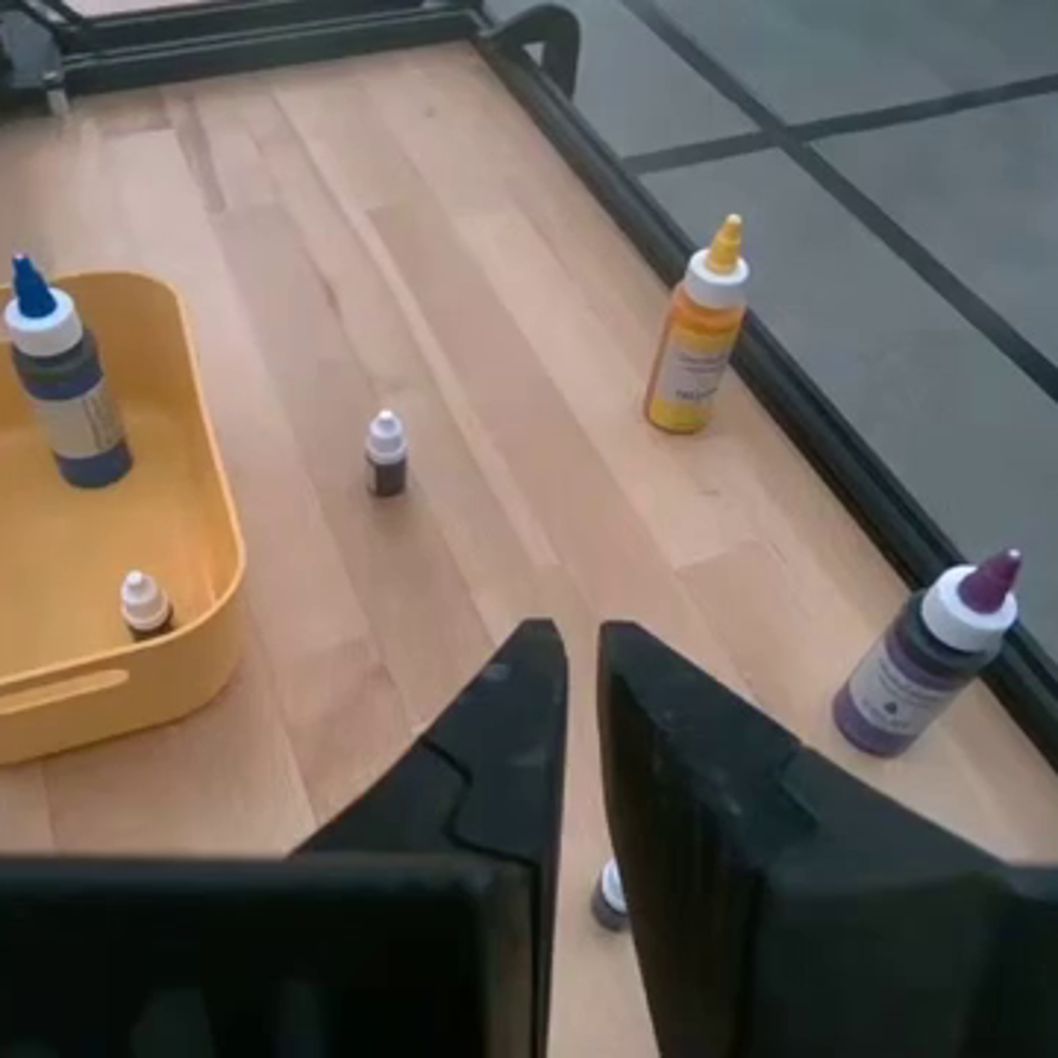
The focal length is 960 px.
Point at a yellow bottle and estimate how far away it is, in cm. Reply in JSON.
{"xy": [706, 298], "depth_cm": 43.8}
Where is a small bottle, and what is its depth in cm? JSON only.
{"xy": [941, 642], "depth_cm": 33.3}
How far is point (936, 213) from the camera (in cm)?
209.4
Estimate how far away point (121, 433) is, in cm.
44.3
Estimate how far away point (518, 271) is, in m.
0.577
